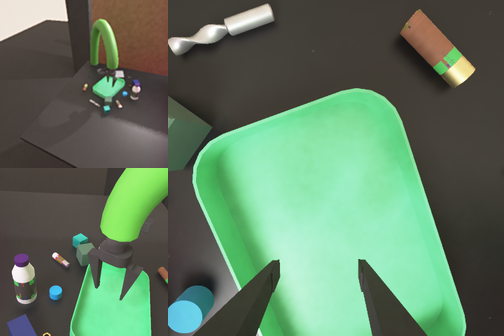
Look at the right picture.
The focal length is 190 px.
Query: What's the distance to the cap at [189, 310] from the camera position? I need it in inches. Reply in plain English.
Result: 6.5 inches.
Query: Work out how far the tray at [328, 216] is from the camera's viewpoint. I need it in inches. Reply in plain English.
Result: 7.3 inches from the camera.
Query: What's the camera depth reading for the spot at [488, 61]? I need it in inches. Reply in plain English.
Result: 7.4 inches.
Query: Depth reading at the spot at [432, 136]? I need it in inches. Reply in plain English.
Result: Approximately 7.4 inches.
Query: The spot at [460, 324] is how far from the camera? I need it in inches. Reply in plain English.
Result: It's 6.9 inches away.
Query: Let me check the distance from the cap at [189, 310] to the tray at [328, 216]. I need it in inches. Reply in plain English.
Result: My estimate is 5.7 inches.
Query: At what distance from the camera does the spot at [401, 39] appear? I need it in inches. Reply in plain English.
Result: Close to 7.0 inches.
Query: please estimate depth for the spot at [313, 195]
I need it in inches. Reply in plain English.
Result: 7.2 inches, roughly.
